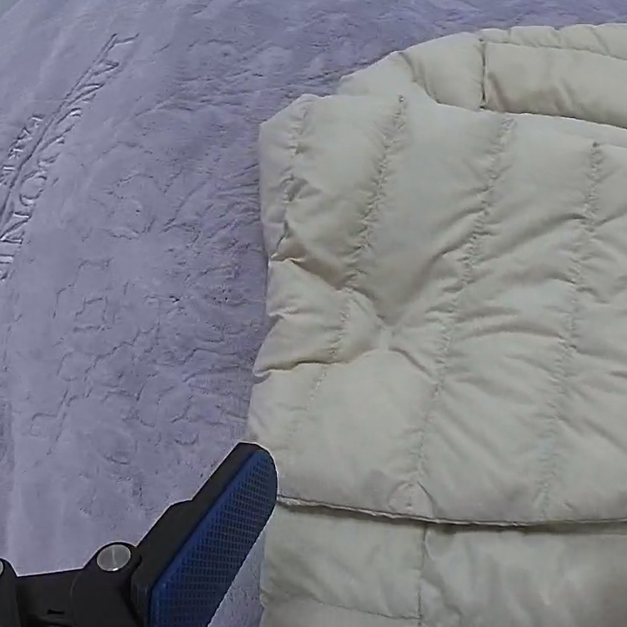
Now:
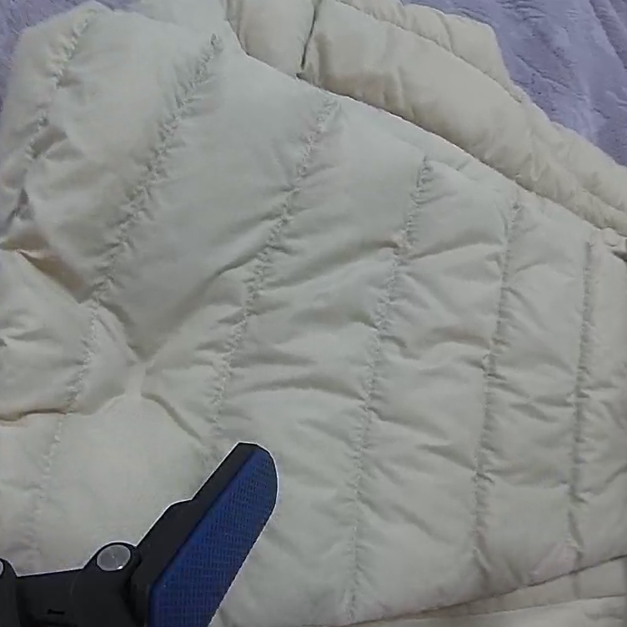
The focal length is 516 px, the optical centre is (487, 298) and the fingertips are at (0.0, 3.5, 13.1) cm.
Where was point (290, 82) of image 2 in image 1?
[470, 113]
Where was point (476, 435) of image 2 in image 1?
out of view
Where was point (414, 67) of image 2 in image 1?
[574, 75]
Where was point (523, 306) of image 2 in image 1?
out of view
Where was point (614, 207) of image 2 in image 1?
out of view
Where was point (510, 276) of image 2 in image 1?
out of view
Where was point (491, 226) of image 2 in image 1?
out of view
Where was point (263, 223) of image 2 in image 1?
[468, 216]
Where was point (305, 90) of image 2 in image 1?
[483, 116]
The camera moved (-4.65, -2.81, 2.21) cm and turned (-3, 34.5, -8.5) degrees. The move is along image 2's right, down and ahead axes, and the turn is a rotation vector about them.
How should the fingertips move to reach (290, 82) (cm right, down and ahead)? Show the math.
Same point in image 1: (470, 113)
Lens distortion: too large to triangulate
Estimated depth ≈ 13.6 cm
Right of the camera ≈ -5.9 cm
Down from the camera ≈ -6.5 cm
From the fingertips = (right, down, depth) − fingertips = (-5.9, -6.5, 13.6) − (0.0, 3.5, 13.1) = (-5.9, -10.0, 0.5) cm
Is that point where the fingertips would close? no
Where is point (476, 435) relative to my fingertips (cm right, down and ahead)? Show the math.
Same point in image 1: out of view, so can't triangulate
Estimated depth ≈ 16.1 cm
Right of the camera = (x − centre x) × depth / focal length = (476 − 487) × 16.1 / 516 = -0.3 cm
Down from the camera = (y − centre y) × depth / focal length = (435 − 298) × 16.1 / 516 = 4.3 cm
From the fingertips = (right, down, depth) − fingertips = (-0.3, 4.3, 16.1) − (0.0, 3.5, 13.1) = (-0.3, 0.8, 3.0) cm
Is that point where the fingertips would close? no
